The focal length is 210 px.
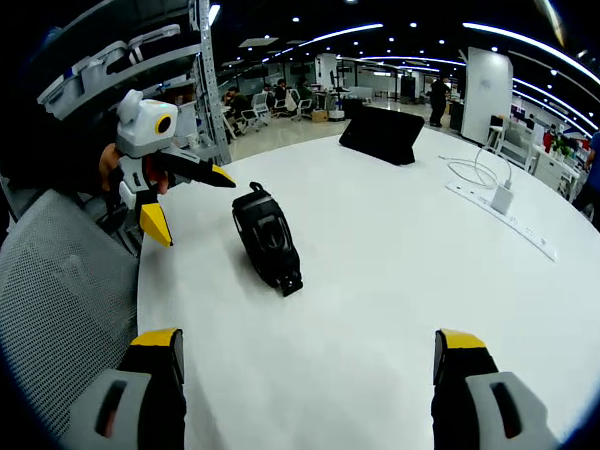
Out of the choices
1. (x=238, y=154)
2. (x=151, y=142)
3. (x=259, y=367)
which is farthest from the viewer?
(x=238, y=154)

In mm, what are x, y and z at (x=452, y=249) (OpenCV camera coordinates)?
(207, 31, 233)

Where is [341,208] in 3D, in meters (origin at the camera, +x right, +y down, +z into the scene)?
(0.066, -0.026, 0.331)

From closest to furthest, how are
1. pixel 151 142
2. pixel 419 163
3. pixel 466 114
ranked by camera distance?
pixel 151 142 < pixel 419 163 < pixel 466 114

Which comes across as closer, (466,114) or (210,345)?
(210,345)

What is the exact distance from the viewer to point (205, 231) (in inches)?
12.62

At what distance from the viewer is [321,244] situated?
271 millimetres

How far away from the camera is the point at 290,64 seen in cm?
524.9

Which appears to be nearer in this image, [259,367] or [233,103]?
[259,367]

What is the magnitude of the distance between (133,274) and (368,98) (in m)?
6.09

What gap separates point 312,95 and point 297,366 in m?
5.54

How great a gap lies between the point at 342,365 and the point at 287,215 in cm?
23.2

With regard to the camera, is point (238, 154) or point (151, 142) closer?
point (151, 142)

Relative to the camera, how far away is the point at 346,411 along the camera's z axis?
0.374 ft

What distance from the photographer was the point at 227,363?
0.510 feet

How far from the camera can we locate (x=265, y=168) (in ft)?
1.64

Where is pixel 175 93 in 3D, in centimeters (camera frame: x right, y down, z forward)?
(-72.3, -77.4, 90.2)

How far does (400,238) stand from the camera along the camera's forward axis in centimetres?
26.3

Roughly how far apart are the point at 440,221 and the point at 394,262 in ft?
0.43

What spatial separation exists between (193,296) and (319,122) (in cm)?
486.5

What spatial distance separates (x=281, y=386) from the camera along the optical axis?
0.14 meters

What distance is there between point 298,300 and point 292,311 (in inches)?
0.56

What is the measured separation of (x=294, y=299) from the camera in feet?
0.68
